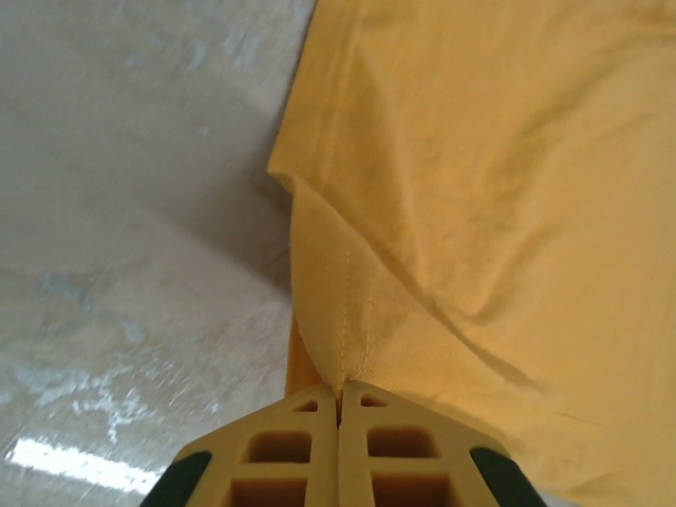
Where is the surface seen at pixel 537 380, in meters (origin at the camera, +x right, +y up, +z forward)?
(0.135, -0.086, 0.271)

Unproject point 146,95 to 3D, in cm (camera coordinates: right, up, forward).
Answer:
(-6.5, 5.4, 14.2)

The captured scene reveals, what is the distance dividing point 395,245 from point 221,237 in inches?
3.26

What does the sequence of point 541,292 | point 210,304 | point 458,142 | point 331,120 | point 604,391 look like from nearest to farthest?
point 210,304, point 331,120, point 458,142, point 541,292, point 604,391

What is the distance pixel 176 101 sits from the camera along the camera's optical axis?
5.81 inches

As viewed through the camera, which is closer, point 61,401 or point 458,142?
point 61,401

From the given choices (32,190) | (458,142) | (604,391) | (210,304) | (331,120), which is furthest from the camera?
(604,391)

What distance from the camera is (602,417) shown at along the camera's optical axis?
1.045 feet

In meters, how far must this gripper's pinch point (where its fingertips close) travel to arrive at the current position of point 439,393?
0.147

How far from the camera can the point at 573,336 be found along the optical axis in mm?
293

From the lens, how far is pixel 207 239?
157mm

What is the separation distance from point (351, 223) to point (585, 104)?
201 millimetres

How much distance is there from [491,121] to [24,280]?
0.230 meters

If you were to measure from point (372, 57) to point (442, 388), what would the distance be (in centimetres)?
17.2

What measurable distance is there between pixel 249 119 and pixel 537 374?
23.9 cm

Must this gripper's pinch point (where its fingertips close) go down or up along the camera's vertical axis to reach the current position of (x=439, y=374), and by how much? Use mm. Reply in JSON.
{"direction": "down", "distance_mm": 33}

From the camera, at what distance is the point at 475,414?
0.788 ft

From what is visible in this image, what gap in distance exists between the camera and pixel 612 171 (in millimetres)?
296

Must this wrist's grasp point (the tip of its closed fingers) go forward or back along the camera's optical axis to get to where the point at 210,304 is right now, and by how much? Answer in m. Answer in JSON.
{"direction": "forward", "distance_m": 0.066}

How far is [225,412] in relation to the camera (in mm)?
166

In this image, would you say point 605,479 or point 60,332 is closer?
point 60,332

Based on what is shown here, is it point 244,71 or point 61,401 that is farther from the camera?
point 244,71

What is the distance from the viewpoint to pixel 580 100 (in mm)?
269

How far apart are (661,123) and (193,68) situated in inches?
13.86

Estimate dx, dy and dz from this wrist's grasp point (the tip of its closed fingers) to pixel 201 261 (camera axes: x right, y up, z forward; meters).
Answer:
(-0.051, 0.030, 0.063)

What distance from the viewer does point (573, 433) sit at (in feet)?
0.975

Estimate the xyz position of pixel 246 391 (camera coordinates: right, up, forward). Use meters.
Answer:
(-0.036, -0.058, 0.171)
